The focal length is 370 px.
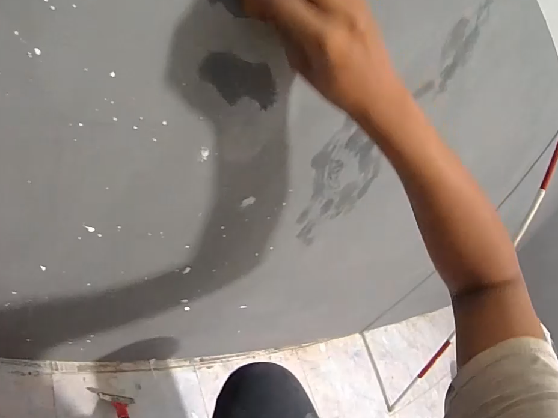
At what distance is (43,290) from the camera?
19.08 inches

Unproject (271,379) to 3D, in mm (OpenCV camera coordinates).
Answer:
(2, 281, 568)

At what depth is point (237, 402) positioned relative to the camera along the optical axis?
1.832 ft

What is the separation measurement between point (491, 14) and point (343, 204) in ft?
1.233

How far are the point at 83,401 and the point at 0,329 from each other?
0.283 meters

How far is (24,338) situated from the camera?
59.5 cm

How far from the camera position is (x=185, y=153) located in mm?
385

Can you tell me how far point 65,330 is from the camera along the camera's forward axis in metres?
0.623

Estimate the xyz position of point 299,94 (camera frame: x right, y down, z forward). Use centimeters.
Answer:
(2.5, -12.1, 38.4)

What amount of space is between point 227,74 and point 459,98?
363mm

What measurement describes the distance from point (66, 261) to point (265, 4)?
426 millimetres

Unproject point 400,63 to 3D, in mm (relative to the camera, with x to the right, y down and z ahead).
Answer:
(157, -168, 409)

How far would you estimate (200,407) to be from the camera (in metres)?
0.868

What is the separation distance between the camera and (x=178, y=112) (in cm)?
34.2

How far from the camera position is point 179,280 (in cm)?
59.0

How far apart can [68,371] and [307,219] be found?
662mm

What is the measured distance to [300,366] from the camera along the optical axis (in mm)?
1152
